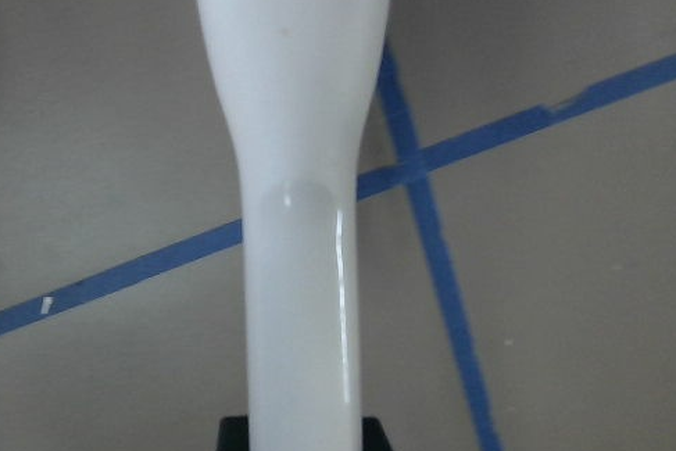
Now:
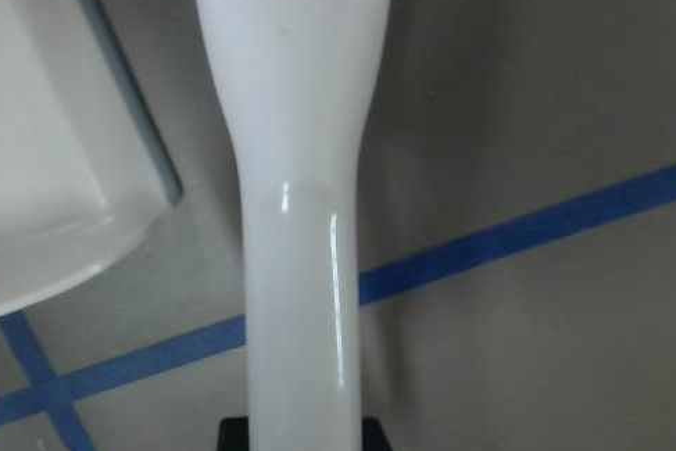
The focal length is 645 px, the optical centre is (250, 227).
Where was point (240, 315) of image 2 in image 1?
[17, 305]
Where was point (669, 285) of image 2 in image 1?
hidden
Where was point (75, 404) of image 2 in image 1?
out of view
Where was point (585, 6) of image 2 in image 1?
hidden
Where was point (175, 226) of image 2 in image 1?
out of view
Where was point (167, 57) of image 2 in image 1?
out of view
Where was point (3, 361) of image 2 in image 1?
out of view
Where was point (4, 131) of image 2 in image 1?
out of view
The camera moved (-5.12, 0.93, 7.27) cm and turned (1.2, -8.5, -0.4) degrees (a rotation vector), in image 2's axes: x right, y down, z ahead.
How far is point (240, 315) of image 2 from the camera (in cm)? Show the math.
Match in image 1: (17, 305)
Lens distortion: small
Corrected for the turn = (17, 305) rotated by (-1.2, 8.5, 0.4) degrees = (119, 314)
Parallax in x = 119 - 240 = -121 px
Pixels from centre = 119 - 250 = -131 px
Depth = (focal length * move right - pixels from centre * move ahead) / parallax = (645 * (-5.12) - (-131) * 7.27) / (-121) = (-3302.4 - (-952.37)) / (-121) = -2350.03 / (-121) = 19.4 cm
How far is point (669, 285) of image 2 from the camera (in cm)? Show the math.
Match in image 1: hidden, so can't triangulate
Depth: about 18.0 cm
